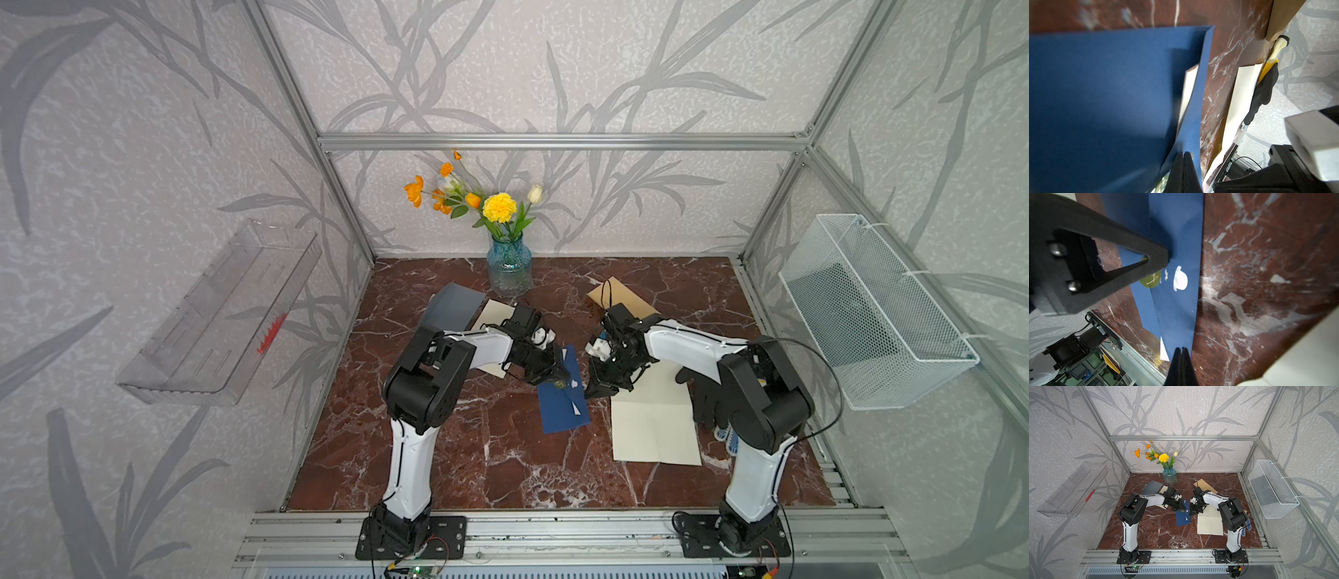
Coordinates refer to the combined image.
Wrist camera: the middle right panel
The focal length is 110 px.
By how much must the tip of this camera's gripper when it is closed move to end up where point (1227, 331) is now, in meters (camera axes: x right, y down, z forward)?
(0.042, -0.016, 0.003)

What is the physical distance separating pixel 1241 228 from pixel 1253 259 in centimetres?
1.8

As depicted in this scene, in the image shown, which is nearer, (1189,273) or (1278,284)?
(1278,284)

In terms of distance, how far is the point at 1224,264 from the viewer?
7.4cm

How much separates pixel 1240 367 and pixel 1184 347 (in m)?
0.068

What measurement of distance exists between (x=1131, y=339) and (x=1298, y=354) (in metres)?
0.310

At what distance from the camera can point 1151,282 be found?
0.113 m

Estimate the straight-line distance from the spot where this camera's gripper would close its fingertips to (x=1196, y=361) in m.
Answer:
0.076

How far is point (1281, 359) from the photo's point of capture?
77 millimetres

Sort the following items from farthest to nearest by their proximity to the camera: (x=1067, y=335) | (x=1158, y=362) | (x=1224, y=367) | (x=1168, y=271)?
(x=1067, y=335) → (x=1158, y=362) → (x=1224, y=367) → (x=1168, y=271)

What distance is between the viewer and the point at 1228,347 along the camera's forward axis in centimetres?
10.8

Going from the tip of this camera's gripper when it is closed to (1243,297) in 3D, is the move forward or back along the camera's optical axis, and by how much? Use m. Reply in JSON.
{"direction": "back", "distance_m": 0.018}

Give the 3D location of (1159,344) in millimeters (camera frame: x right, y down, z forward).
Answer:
(-40, 94, 200)

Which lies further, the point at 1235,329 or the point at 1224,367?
the point at 1224,367

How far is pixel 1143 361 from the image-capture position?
0.318 metres

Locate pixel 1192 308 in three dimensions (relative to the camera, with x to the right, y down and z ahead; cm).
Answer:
(1.2, 1.7, 10.6)

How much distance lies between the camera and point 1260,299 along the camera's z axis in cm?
7.2

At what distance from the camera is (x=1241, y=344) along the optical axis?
0.317 ft

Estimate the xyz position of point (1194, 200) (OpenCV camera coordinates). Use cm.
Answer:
(0.8, -5.1, 6.7)

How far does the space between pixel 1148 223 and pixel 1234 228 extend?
0.068 meters

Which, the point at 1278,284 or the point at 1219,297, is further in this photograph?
the point at 1219,297

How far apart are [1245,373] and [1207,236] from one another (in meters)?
0.128

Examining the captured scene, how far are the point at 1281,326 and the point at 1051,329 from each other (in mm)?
853

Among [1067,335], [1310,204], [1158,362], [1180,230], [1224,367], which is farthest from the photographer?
[1067,335]

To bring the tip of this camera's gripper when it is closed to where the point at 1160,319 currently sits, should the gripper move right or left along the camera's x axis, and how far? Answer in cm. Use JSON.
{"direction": "left", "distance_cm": 2.5}

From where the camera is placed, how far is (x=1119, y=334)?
0.338m

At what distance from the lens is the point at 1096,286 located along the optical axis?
3.06 inches
